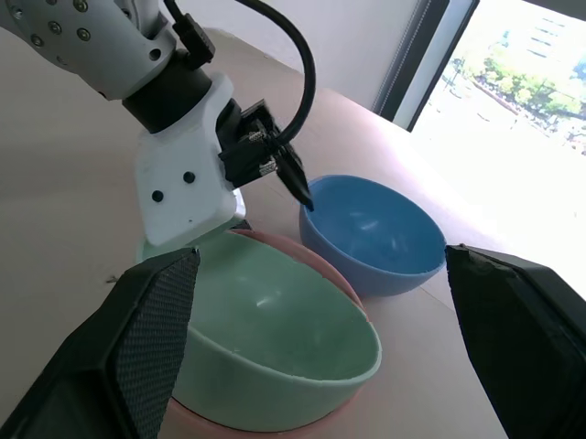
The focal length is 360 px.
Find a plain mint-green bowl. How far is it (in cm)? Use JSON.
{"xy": [281, 347], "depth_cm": 23.8}
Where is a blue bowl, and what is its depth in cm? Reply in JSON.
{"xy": [371, 232], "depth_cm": 36.7}
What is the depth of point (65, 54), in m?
0.170
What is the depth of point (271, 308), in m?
0.251
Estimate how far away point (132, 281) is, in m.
0.075
